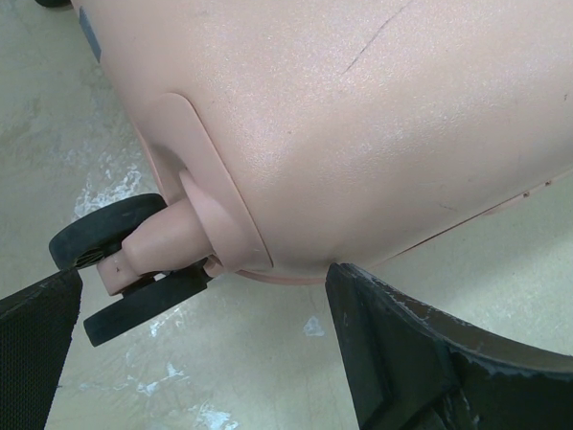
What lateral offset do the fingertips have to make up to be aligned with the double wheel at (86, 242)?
1.7 inches to the left
